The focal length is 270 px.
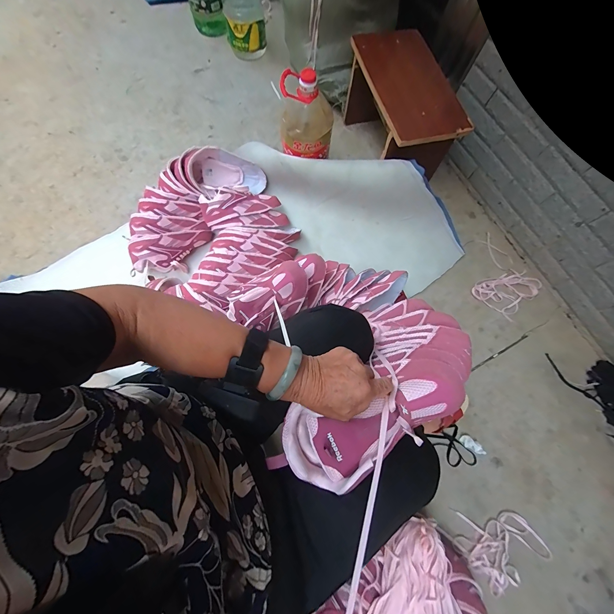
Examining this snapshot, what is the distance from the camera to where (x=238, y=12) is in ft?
3.44

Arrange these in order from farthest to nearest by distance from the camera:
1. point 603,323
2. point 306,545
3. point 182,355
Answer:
1. point 603,323
2. point 306,545
3. point 182,355

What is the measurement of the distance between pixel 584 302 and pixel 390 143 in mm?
777

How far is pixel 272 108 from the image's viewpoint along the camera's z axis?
1.10m

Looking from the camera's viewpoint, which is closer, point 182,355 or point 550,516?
point 182,355

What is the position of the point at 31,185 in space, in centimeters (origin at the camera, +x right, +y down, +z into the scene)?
(-98.9, -43.7, 95.9)

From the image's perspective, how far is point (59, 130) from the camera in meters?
1.03

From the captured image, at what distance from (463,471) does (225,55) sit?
1.82 metres

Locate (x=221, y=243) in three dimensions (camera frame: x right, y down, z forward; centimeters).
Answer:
(-25.1, -18.8, 78.4)

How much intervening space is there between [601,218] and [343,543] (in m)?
0.99

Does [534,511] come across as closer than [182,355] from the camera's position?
No

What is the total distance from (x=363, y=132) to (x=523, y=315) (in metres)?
0.91

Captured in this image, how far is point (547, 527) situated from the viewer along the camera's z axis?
2.374 ft

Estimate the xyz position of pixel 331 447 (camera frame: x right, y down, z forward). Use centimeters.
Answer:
(3.0, 17.3, 33.0)

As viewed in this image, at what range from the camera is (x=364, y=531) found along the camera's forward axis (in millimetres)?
319

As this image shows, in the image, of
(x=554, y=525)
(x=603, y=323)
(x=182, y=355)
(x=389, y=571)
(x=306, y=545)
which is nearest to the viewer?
(x=182, y=355)

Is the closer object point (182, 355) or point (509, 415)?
point (182, 355)

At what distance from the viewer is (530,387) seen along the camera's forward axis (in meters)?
0.84

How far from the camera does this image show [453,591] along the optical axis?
58.0 cm

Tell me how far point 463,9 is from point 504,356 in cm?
107.0

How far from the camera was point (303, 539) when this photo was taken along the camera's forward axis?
1.084 feet

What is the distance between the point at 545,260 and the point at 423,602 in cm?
99.9

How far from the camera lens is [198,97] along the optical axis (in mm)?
1114
